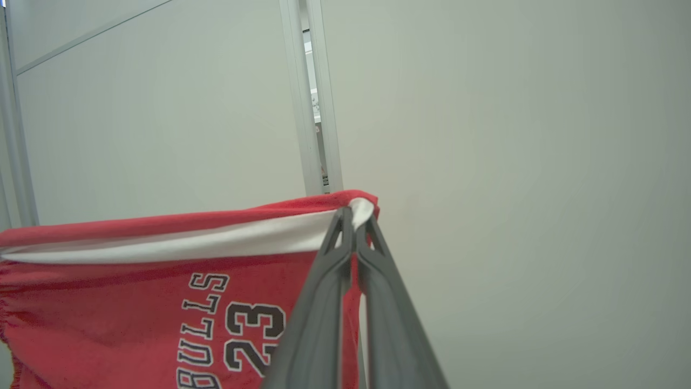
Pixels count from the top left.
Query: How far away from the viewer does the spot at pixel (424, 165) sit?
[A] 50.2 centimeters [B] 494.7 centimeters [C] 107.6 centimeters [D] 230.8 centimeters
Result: A
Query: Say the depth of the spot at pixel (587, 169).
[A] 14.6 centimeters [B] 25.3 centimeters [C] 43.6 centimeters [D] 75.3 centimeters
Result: C
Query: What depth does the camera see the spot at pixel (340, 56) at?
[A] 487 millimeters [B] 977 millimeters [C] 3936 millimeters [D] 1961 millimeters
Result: A
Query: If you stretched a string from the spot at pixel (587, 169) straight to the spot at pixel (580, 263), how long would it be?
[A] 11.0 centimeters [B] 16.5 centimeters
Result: B
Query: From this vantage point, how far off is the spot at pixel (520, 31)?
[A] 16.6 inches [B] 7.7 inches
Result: A
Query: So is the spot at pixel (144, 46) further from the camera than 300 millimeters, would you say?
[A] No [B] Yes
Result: B
